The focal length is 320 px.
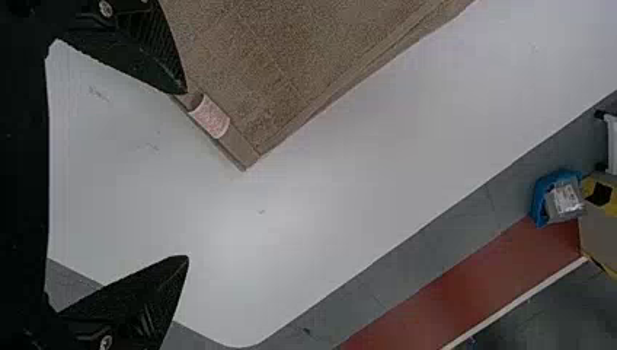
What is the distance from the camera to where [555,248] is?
2.159 metres

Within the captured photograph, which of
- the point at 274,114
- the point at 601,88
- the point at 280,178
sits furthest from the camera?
the point at 601,88

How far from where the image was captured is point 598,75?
34.2cm

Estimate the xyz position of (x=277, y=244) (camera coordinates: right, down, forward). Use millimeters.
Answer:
(-38, 74, 331)

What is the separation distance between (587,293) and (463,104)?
338.0 centimetres

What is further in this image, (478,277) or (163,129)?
(478,277)

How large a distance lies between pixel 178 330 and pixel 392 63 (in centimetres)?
161.7

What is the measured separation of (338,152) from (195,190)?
13.3 centimetres

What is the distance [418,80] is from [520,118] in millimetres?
144

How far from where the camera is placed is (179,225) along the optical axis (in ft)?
0.945

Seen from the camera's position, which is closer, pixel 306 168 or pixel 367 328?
pixel 306 168

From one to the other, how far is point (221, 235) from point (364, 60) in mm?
206

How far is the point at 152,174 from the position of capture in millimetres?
258

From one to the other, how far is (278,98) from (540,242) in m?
2.436

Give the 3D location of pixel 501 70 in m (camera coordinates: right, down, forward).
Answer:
(0.183, -0.100, 0.304)

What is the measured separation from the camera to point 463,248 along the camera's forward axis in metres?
1.851

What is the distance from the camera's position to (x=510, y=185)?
1679 millimetres

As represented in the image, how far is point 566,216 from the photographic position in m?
1.707

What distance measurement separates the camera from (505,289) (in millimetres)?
2240

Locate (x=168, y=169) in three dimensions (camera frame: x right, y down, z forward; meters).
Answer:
(-0.120, -0.003, 0.261)

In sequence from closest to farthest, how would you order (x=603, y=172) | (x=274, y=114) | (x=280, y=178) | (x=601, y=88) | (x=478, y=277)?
(x=274, y=114) → (x=280, y=178) → (x=601, y=88) → (x=603, y=172) → (x=478, y=277)

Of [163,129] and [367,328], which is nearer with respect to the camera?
[163,129]

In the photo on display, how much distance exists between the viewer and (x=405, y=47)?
0.257 m
